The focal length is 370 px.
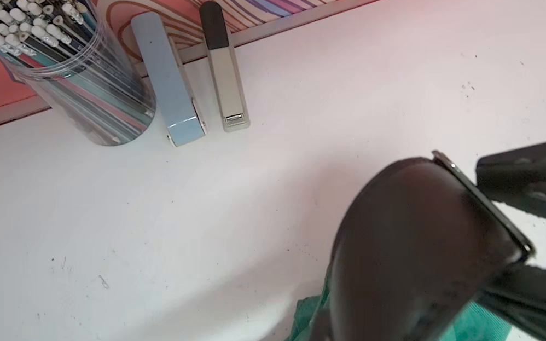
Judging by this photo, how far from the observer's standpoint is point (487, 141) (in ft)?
1.462

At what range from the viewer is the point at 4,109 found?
50.0cm

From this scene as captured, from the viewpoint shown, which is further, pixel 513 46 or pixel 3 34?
pixel 513 46

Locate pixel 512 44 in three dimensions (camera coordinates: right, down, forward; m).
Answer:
(0.368, -0.181, 0.492)

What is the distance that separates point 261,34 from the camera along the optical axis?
1.739ft

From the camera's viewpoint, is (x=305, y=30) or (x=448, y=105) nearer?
(x=448, y=105)

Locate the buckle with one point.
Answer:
[486, 203]

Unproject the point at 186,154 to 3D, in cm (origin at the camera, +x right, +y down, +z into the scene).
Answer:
(-9.8, -2.1, 46.5)

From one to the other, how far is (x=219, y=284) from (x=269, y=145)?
6.12 inches

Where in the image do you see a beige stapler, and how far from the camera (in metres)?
(224, 79), 0.449 metres

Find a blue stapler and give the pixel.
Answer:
(166, 79)

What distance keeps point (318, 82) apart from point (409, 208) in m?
0.421

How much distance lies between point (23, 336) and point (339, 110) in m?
0.389

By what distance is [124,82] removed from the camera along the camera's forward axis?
1.341 feet

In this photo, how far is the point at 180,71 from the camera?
0.445 metres

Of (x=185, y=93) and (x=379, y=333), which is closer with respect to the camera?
(x=379, y=333)

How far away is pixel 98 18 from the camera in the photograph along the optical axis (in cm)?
34.9

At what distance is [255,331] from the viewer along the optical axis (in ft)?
1.311

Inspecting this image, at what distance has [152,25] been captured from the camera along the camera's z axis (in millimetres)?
448

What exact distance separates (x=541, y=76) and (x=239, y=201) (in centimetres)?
45.9
